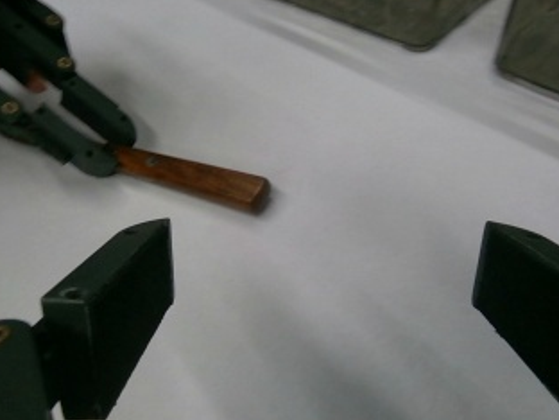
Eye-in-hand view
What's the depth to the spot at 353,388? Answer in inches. Approximately 4.7 in
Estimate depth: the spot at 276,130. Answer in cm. Approximately 19.5 cm
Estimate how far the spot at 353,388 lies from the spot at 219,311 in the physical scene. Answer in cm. Approximately 5.4 cm
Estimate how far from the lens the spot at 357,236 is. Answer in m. Approximately 0.151 m
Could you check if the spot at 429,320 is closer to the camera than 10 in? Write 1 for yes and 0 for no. 1
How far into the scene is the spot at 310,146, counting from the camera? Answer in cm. Approximately 18.4 cm
